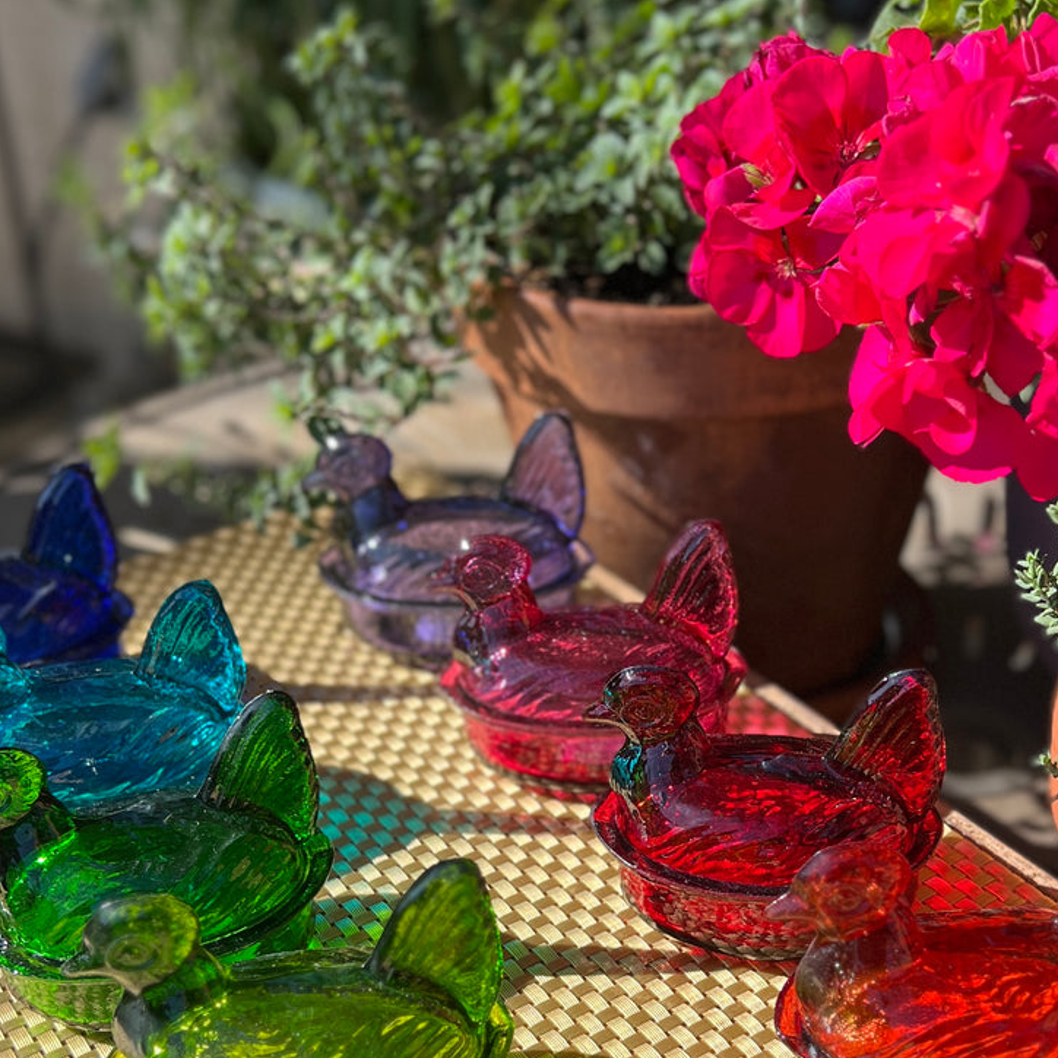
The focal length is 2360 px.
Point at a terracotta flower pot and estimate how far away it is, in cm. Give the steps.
Pixel: (722, 466)
Opposite edges: (504, 297), (883, 604)
Span in the image = √((883 − 504)² + (604 − 297)²) = 488 px
Actual span ≈ 11.3 cm
Distance from the camera = focal length × actual span ÷ span in the image = 2360 × 11.3 ÷ 488 = 54.6 cm
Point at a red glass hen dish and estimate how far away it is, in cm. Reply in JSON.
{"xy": [987, 1006], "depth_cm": 39.0}
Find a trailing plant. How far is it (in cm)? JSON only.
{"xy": [444, 183], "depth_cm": 57.5}
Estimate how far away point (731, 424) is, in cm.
53.3
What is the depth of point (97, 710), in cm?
47.3
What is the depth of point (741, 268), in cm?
43.0
